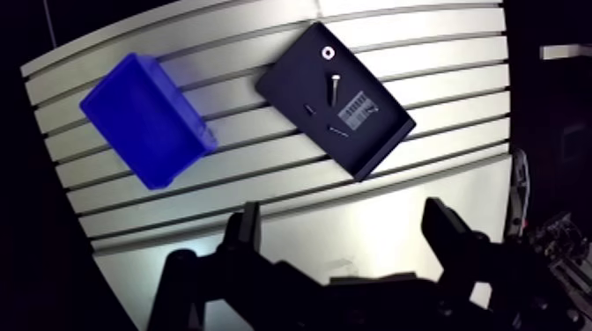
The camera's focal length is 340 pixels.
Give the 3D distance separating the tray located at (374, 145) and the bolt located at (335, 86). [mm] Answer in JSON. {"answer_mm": 114}
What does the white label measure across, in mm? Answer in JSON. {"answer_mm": 51}
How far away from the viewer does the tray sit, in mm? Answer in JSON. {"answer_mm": 501}
